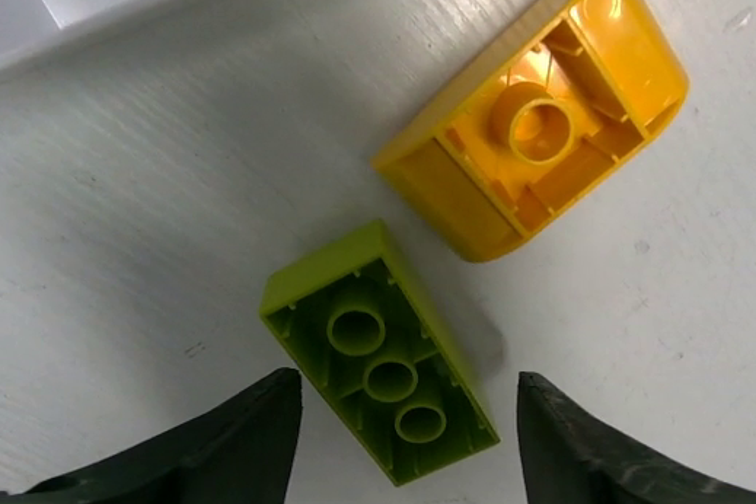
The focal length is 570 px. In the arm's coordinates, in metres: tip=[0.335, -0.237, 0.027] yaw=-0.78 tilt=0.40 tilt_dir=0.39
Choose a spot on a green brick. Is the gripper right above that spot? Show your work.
Green brick: at (351, 312)
Where the gripper would land: (405, 383)
Offset right in the image ≈ -0.013 m
Offset up in the image ≈ 0.023 m
Image right, in the arm's axes = (cos(yaw), sin(yaw)) = (cos(-0.78), sin(-0.78)) = (0.711, -0.703)
Image up, in the arm's axes = (-sin(yaw), cos(yaw)) = (0.703, 0.711)
Move = offset right · image right + offset up · image up = -0.013 · (0.711, -0.703) + 0.023 · (0.703, 0.711) = (0.007, 0.025) m
New position = tip + move = (0.335, -0.237) + (0.007, 0.025) = (0.342, -0.212) m
Distance to move = √(0.007² + 0.025²) = 0.026 m
Lined up (within 0.02 m)? 0.026 ≥ 0.02, so no
